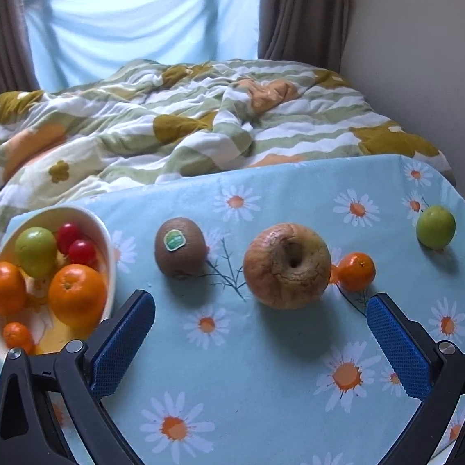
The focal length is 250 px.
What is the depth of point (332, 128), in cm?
70.6
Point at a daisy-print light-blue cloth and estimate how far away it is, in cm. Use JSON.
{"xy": [239, 400], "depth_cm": 16.7}
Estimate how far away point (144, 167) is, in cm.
57.1
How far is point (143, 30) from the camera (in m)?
0.942
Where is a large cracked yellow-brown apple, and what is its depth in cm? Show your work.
Position in the image: (287, 264)
Edge pixels: (248, 286), (326, 246)
Span in pixels = sqrt((326 - 248)**2 + (286 - 246)**2) = 88 px
Real span ~ 6.9 cm
Distance = focal length * real span / span in pixels = 250 * 6.9 / 88 = 19.6 cm
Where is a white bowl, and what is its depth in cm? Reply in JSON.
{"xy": [51, 218], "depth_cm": 22.1}
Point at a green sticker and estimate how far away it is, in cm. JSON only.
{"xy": [173, 239], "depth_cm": 21.3}
